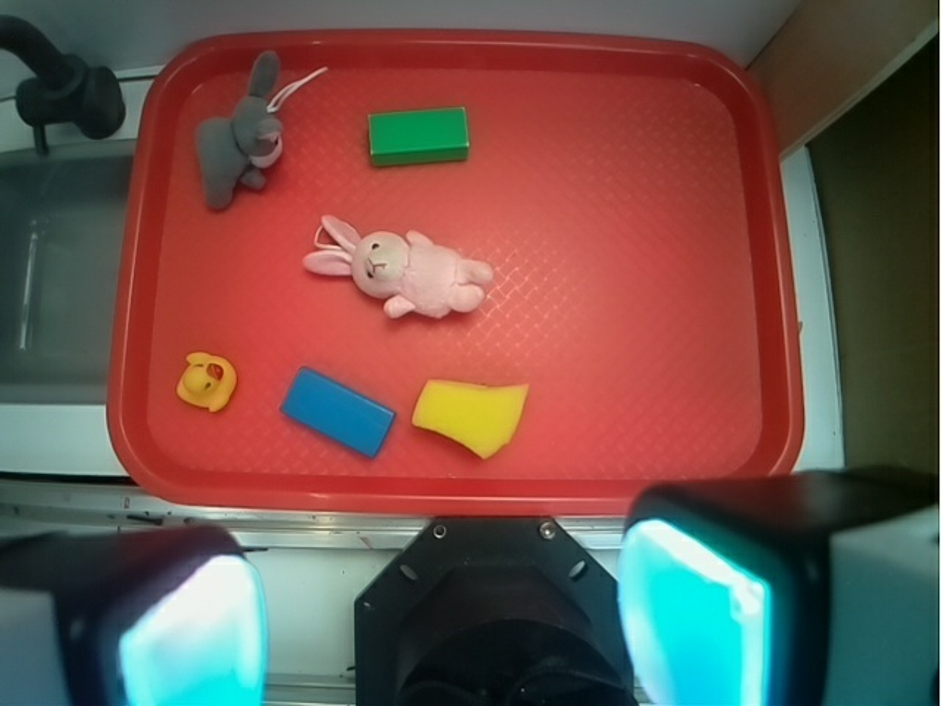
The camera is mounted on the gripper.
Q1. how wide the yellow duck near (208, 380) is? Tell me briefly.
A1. 3.2 centimetres, roughly.

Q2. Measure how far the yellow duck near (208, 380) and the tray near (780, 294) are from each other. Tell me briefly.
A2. Estimated: 34.6 centimetres.

